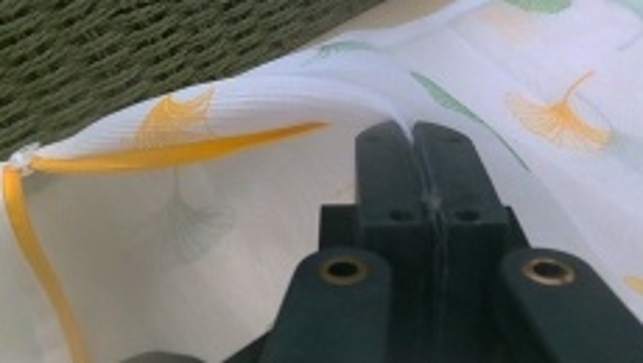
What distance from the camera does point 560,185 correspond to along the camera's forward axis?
0.277m

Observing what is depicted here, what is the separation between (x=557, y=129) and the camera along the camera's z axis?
0.977 feet

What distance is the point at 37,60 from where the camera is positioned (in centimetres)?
28.9

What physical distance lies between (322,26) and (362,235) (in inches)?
12.09

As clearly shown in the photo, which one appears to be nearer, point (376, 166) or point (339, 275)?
point (339, 275)

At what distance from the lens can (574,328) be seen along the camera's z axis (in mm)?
60

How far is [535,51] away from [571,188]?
9.9 centimetres

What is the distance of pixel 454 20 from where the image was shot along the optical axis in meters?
0.366

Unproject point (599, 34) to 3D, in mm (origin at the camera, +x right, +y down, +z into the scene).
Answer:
(160, -84, 336)

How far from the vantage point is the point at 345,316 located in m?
0.064

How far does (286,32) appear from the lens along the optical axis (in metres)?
0.358

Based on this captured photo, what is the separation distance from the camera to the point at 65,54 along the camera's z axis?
295mm

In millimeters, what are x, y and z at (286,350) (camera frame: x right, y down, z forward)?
(-3, 16, 59)

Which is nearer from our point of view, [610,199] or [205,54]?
[610,199]

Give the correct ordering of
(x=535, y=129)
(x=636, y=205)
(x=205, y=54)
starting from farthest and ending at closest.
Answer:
(x=205, y=54) > (x=535, y=129) > (x=636, y=205)

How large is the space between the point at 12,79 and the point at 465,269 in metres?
0.271

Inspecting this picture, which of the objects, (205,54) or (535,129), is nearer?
(535,129)

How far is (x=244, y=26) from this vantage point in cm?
33.9

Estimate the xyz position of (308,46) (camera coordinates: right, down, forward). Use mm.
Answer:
(-7, -84, 371)

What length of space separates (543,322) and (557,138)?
25.4 cm

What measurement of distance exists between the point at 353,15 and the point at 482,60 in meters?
0.089

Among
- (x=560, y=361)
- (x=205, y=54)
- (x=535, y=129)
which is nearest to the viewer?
(x=560, y=361)

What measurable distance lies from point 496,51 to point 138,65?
198 mm
